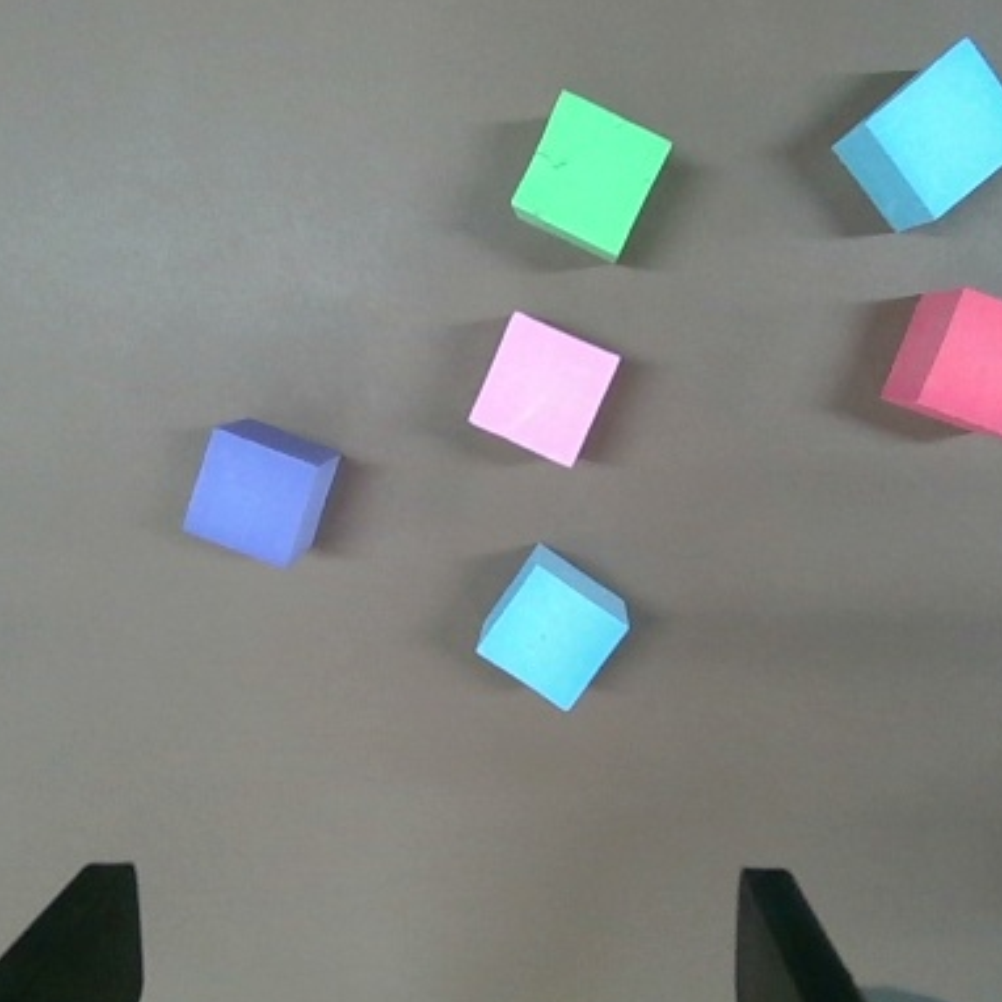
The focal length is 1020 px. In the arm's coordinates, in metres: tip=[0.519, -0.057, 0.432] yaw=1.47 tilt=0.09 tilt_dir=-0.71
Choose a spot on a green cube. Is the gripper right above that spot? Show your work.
Green cube: pixel (594, 166)
Where the gripper would land: (521, 529)
Error right in the image ~ 0.041 m
Error up in the image ~ 0.190 m
Image right, in the arm's axes = (cos(yaw), sin(yaw)) = (cos(1.47), sin(1.47)) = (0.101, 0.995)
Image up, in the arm's axes = (-sin(yaw), cos(yaw)) = (-0.995, 0.101)
Move = error right * image right + error up * image up = 0.041 * (0.101, 0.995) + 0.190 * (-0.995, 0.101) = (-0.185, 0.060) m
Target = tip + move = (0.519, -0.057) + (-0.185, 0.060) = (0.334, 0.003) m
Length of the move = sqrt((-0.185)**2 + 0.060**2) = 0.194 m
Lined up (within 0.02 m)? 0.194 >= 0.02, so no
